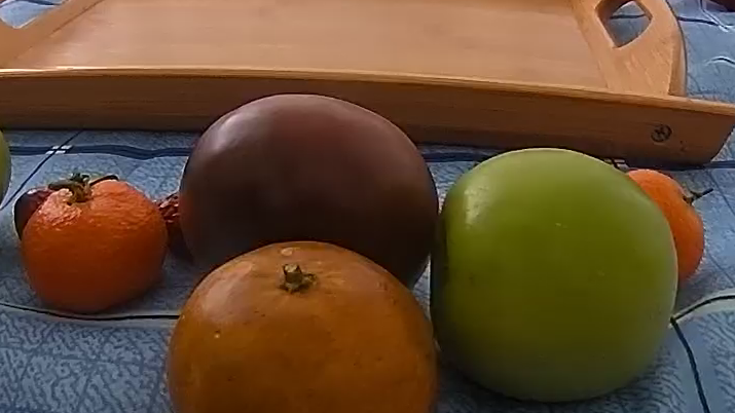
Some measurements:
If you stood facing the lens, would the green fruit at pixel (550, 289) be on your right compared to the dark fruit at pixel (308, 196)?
no
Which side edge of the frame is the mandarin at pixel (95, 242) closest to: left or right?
left
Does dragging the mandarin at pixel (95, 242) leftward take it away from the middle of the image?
yes
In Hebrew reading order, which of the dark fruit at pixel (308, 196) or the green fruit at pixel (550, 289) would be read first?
the green fruit
